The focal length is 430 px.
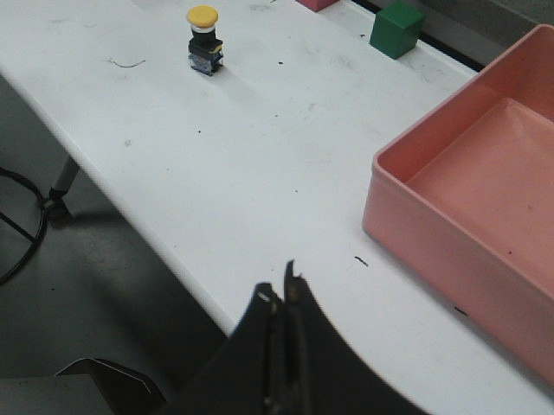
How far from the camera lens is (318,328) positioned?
0.284 feet

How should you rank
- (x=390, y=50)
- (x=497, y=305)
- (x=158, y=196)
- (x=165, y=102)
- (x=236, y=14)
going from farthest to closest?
1. (x=236, y=14)
2. (x=390, y=50)
3. (x=165, y=102)
4. (x=158, y=196)
5. (x=497, y=305)

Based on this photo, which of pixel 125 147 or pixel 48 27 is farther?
pixel 48 27

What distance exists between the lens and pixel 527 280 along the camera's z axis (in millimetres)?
298

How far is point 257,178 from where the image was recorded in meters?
0.466

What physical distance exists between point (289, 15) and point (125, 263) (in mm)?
824

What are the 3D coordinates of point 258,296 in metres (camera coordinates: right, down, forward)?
(-0.004, 0.024, 0.103)

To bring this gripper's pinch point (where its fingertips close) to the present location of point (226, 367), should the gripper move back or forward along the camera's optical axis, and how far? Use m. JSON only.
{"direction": "back", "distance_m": 0.043}

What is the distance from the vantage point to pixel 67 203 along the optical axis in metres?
1.280

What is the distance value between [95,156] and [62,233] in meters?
0.871

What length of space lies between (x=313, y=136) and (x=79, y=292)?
89.2 centimetres

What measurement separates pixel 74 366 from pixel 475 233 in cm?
82.5

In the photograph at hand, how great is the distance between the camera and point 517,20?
0.506 m

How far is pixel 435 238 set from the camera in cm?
34.7

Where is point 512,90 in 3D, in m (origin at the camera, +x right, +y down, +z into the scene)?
(0.297, -0.134, 0.537)

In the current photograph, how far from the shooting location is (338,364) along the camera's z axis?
7.3 cm

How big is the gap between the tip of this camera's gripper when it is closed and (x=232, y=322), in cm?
27.1

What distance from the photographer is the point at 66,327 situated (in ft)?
3.505

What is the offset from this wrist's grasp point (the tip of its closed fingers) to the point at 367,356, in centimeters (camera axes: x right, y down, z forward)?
(7.5, 10.2, 24.5)

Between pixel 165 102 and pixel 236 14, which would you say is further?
pixel 236 14

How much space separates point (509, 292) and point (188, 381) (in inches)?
34.06

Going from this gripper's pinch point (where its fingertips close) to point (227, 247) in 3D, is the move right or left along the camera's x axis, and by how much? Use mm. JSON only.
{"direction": "left", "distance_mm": 49}

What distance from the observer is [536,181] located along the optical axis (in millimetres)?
474

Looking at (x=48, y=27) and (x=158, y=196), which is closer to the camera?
(x=158, y=196)

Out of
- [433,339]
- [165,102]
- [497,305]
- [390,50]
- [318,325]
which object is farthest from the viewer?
[390,50]

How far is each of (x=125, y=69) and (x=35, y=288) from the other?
32.32 inches

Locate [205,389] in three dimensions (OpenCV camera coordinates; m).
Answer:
(-0.011, 0.030, 0.067)
